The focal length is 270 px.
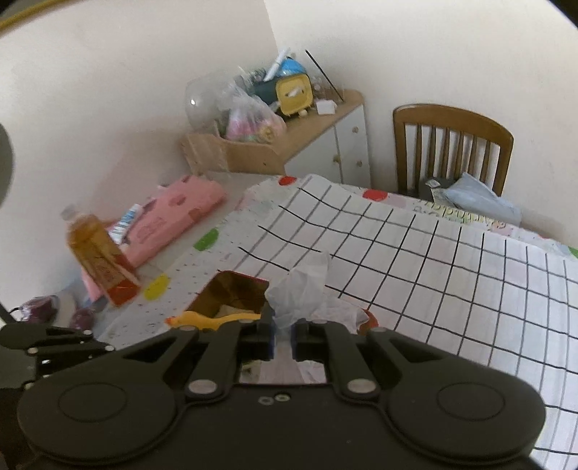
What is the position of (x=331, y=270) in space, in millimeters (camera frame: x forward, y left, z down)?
(341, -61, 31)

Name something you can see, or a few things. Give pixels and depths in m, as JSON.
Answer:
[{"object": "crumpled white tissue", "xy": [302, 289], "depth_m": 0.129}, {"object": "box", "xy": [231, 286], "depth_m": 0.304}, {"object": "amber bottle", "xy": [96, 260], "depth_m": 0.327}]

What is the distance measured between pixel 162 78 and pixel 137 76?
8.1 cm

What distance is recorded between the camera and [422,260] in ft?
1.033

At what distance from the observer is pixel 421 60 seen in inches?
26.72

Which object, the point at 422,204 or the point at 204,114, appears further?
the point at 204,114

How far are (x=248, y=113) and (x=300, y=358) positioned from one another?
2.173 feet

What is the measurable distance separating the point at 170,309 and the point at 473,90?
3.493 feet

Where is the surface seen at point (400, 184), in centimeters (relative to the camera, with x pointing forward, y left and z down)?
(100.9, -47.8, -25.5)

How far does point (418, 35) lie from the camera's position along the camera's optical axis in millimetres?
615

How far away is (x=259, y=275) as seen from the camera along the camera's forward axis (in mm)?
365

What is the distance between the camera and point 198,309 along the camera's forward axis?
0.906ft

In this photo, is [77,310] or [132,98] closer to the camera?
[77,310]

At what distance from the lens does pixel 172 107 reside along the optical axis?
66.6cm

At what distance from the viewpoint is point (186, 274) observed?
0.400 metres

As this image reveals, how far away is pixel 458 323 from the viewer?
240 millimetres

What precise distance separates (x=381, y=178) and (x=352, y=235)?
2.804ft

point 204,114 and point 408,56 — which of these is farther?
point 408,56
